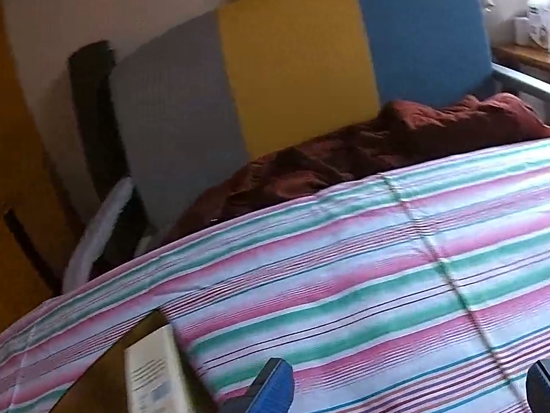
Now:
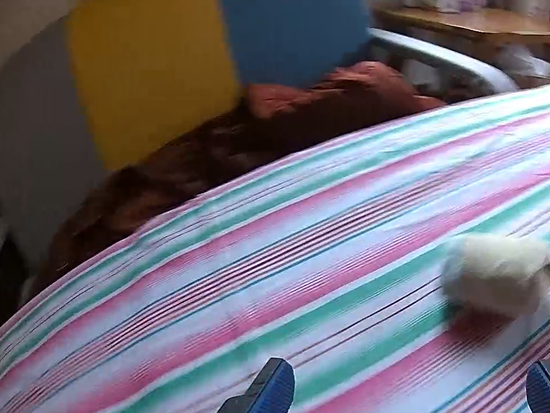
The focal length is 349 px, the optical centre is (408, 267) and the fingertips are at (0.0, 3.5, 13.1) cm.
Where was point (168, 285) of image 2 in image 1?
[366, 227]
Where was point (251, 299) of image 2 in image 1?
[445, 240]
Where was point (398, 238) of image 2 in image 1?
[541, 217]
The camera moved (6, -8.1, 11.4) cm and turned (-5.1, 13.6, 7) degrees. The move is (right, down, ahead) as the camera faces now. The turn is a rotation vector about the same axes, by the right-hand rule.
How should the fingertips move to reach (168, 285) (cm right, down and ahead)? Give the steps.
In image 1: (366, 227)
Lens distortion: too large to triangulate
Estimated depth ≈ 24.5 cm
Right of the camera ≈ -20.3 cm
Down from the camera ≈ 1.5 cm
Offset = (right, down, depth) - fingertips = (-20.3, 1.5, 24.5) - (0.0, 3.5, 13.1) = (-20.3, -2.0, 11.4) cm
Between the fingers? no
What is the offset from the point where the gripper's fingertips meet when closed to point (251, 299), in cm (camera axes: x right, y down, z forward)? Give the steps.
In image 1: (445, 240)
Lens distortion: too large to triangulate
Estimated depth ≈ 23.9 cm
Right of the camera ≈ -11.6 cm
Down from the camera ≈ 2.4 cm
Offset = (right, down, depth) - fingertips = (-11.6, 2.4, 23.9) - (0.0, 3.5, 13.1) = (-11.6, -1.1, 10.8) cm
Between the fingers? no
